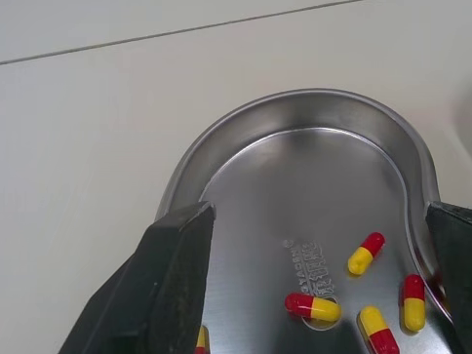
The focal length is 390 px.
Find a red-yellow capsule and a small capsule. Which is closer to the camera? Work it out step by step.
Red-yellow capsule: at (378, 334), depth ≈ 12.2 cm
Small capsule: at (359, 262), depth ≈ 14.9 cm
Comparison: 12.2 < 14.9
Closer to the camera: red-yellow capsule
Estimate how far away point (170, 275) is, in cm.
6.6
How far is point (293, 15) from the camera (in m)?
0.286
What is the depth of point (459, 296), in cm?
8.4
